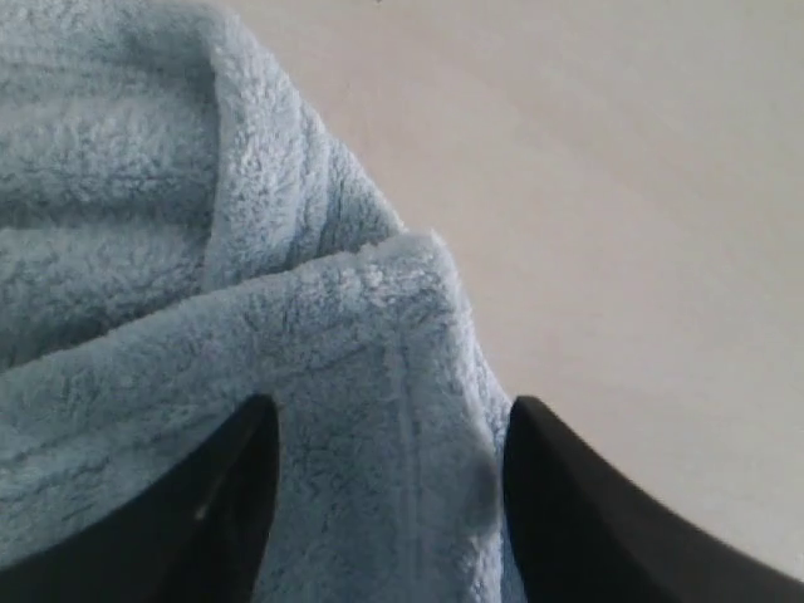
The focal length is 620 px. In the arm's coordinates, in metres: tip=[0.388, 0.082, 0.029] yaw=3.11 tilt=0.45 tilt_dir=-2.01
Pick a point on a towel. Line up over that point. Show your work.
Towel: at (376, 376)
Spot straight below the gripper: (385, 427)
Error right in the image ≈ -0.002 m
Error up in the image ≈ 0.011 m
Image right, in the arm's axes = (cos(yaw), sin(yaw)) = (cos(3.11), sin(3.11)) = (-1.000, 0.032)
Image up, in the arm's axes = (-sin(yaw), cos(yaw)) = (-0.032, -1.000)
Move = error right * image right + error up * image up = -0.002 * (-1.000, 0.032) + 0.011 * (-0.032, -1.000) = (0.002, -0.011) m
Target = tip + move = (0.388, 0.082) + (0.002, -0.011) = (0.390, 0.071) m
Distance to move = sqrt(0.002^2 + (-0.011)^2) = 0.011 m
Lined up before the move (within 0.02 m)? 0.011 < 0.02, so yes
